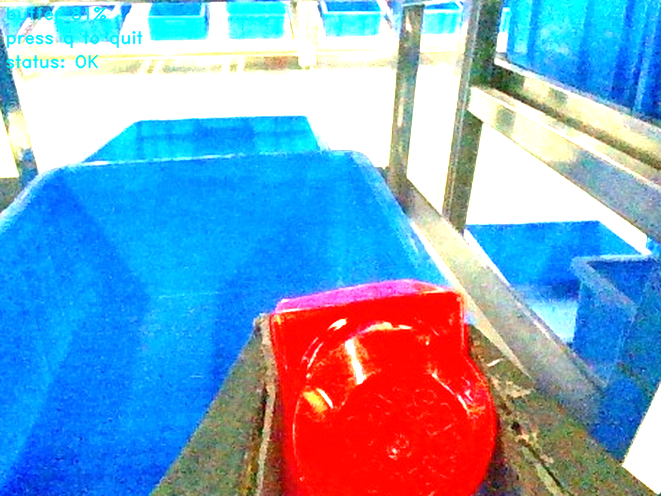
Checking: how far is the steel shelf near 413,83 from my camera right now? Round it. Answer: 104 cm
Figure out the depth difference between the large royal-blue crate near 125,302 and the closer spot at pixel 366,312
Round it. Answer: 57 cm
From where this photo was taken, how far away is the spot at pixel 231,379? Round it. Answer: 8 cm
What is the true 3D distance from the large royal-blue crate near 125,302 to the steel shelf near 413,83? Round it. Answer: 65 cm
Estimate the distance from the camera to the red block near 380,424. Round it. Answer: 8 cm
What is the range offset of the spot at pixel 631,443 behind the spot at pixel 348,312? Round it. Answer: 29 cm
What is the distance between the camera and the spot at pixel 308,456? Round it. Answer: 8 cm
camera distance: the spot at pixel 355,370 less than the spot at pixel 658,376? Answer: yes
